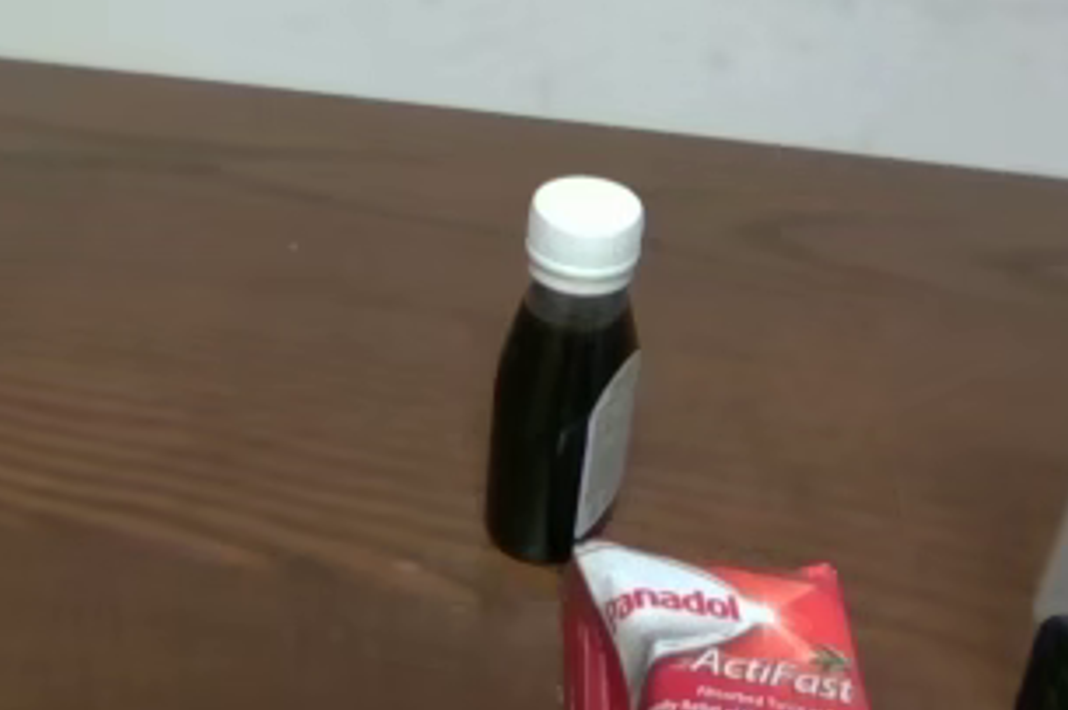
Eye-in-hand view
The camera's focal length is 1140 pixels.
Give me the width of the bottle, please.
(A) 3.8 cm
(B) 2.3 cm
A
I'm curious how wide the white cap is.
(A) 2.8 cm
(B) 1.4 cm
A
